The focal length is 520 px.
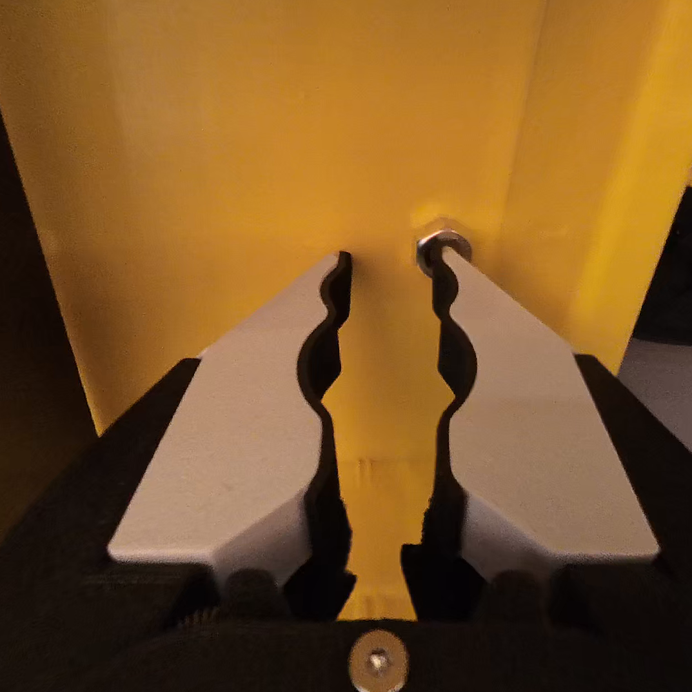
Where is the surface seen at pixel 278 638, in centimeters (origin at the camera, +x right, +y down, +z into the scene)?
(-0.6, 2.9, 5.6)

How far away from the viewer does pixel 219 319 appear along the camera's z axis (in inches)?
6.54

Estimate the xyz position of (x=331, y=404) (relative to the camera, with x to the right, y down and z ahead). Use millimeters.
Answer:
(-4, 19, 188)

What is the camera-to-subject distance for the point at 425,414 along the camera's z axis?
191mm

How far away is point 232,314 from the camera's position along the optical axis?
0.165 m

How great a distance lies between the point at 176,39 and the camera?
0.395 feet

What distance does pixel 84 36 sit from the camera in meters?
0.120

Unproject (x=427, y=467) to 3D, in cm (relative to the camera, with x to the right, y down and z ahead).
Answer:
(3.3, 4.5, 20.1)

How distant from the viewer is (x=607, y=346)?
116 mm

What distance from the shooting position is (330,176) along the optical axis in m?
0.140

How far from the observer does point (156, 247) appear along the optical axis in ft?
0.497

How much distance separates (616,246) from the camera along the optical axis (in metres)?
0.101
